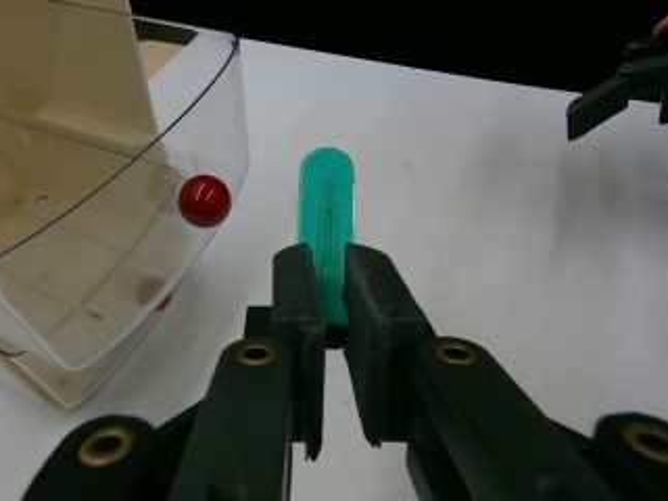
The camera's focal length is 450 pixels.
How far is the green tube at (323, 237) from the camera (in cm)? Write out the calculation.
Real size ≈ 1.4 cm
Endpoints: (299, 237), (353, 237)
Apparent size = 353 − 299 = 54 px
Depth = focal length × real size / apparent size = 450 × 1.4 / 54 = 11.7 cm
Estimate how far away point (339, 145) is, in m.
0.396
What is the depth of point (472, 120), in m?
0.407
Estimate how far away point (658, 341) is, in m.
0.268
